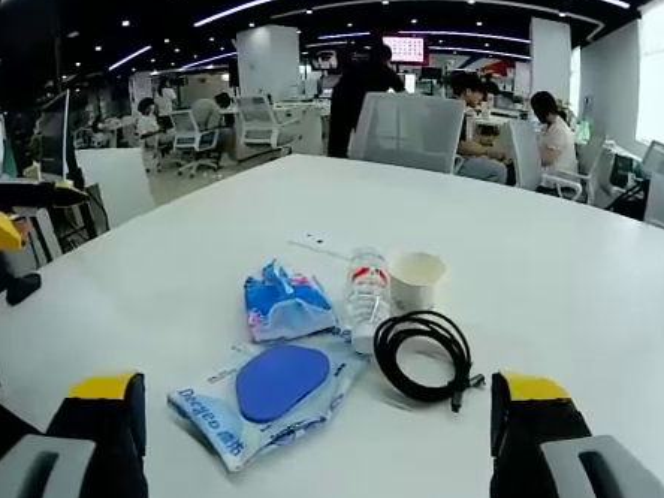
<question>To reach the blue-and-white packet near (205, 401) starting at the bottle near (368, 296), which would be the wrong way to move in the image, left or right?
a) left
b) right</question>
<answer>b</answer>
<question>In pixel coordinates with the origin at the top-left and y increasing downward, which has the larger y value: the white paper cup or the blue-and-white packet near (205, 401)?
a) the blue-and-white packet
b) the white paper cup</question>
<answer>a</answer>
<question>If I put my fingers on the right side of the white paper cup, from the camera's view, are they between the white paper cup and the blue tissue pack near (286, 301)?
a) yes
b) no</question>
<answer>b</answer>
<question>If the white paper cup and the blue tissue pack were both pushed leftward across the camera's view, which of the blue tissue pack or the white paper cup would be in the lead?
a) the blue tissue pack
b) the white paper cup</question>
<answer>a</answer>
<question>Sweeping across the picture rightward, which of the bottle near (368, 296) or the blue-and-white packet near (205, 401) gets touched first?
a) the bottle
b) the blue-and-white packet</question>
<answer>b</answer>
